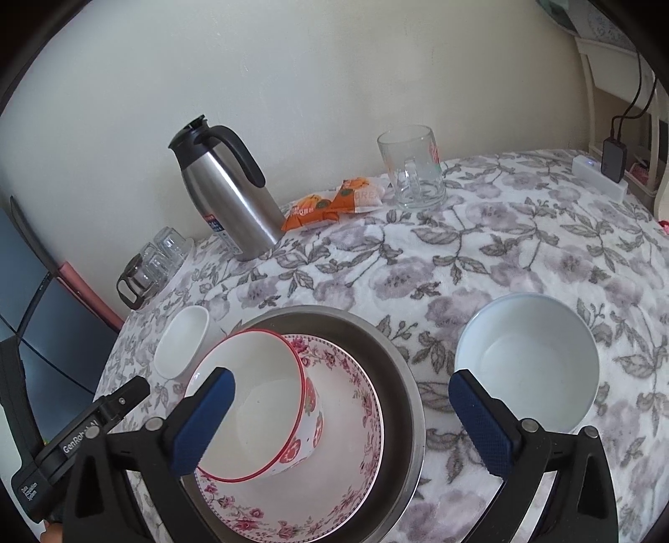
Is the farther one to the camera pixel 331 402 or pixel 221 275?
pixel 221 275

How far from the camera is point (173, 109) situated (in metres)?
0.38

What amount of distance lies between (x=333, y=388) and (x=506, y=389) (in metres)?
0.14

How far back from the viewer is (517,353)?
16.8 cm

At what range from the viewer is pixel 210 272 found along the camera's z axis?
0.50 m

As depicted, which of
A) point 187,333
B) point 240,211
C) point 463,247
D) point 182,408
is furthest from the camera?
point 240,211

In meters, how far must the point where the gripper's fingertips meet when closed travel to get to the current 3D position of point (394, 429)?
0.06

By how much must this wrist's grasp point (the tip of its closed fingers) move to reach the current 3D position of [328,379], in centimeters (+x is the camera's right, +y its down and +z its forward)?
(-1.0, 3.5, 7.7)

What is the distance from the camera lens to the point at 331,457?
16.4cm

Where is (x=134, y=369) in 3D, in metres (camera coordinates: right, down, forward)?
(-0.445, 0.163, 0.406)

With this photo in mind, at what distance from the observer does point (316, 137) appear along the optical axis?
45.6 cm

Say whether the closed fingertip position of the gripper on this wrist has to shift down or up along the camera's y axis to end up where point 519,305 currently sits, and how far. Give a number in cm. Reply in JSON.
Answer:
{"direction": "up", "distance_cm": 2.8}

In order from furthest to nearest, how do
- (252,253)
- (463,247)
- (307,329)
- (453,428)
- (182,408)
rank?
(252,253) → (463,247) → (307,329) → (453,428) → (182,408)

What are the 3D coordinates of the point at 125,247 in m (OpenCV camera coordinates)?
(-0.833, -0.184, 0.727)

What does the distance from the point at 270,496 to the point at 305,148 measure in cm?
57.2

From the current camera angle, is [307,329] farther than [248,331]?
Yes

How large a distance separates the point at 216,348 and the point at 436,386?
0.19 metres

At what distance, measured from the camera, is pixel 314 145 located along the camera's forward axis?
472mm

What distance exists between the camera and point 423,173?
0.30 metres

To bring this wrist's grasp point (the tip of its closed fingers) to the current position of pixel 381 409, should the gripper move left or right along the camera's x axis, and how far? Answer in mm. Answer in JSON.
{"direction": "right", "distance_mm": 27}

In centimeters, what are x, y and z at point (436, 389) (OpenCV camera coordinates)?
(8.3, 8.1, 19.9)

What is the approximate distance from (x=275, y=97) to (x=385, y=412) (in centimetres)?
54.9

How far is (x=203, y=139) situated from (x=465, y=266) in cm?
41.6

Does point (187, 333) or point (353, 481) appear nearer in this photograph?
point (353, 481)

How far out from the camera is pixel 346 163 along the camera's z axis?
1.632ft

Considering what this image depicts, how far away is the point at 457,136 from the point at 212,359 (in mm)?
556

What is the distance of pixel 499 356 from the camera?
0.17m
